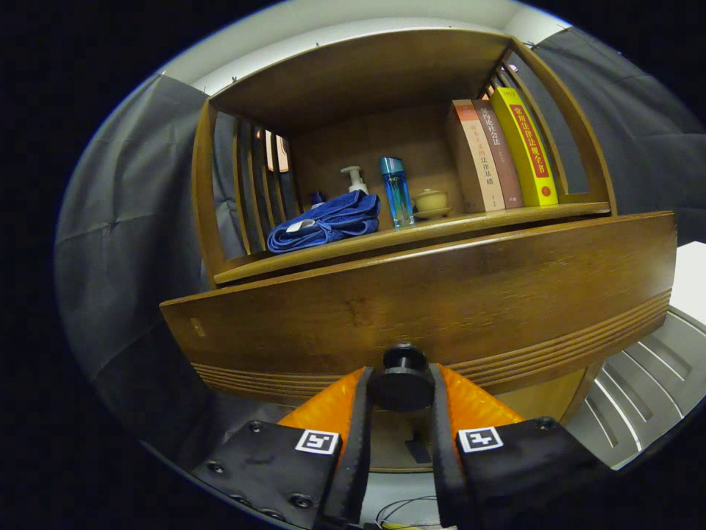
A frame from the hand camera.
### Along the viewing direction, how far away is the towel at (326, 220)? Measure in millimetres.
391 mm

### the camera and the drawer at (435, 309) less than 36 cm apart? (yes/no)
yes

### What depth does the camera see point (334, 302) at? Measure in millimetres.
168 mm

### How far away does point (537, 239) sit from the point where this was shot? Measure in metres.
0.129 m

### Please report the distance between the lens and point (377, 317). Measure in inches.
6.4 in

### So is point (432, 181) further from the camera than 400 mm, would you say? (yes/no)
yes

